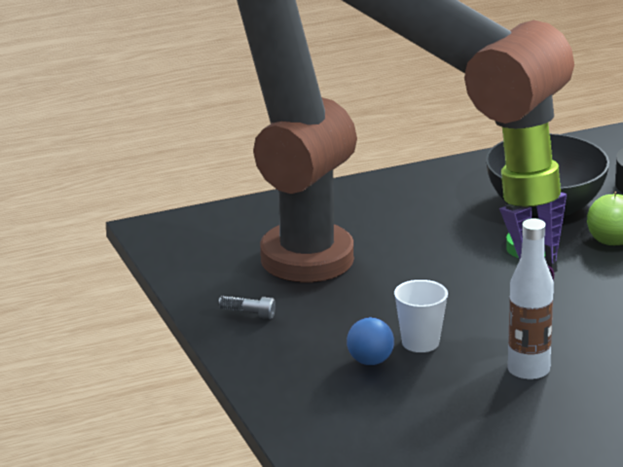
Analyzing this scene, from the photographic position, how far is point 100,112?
6.222 m

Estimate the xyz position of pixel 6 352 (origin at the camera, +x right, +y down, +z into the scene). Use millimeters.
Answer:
(-652, 255, 5185)

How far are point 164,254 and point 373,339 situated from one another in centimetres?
47.2

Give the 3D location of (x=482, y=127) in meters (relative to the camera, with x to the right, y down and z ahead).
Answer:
(0.430, -0.266, 6.113)

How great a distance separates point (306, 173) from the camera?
11.708ft

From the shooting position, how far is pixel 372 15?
11.219 feet

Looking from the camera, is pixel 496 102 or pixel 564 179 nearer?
pixel 496 102

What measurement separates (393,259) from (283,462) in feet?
1.892

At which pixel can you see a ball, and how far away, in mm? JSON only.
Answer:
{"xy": [370, 341], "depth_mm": 3411}

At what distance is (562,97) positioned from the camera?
626.2 cm

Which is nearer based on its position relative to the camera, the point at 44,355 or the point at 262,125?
the point at 44,355

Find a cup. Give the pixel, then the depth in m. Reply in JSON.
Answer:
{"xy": [421, 313], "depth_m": 3.439}

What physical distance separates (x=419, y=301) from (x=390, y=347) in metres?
0.108

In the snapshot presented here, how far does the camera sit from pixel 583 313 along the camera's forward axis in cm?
357.0

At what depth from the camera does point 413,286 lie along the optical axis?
3496 millimetres

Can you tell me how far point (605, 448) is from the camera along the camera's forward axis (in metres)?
3.258

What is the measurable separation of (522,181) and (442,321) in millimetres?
243

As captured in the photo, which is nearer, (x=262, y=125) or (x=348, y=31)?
(x=262, y=125)

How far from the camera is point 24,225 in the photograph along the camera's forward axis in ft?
18.667
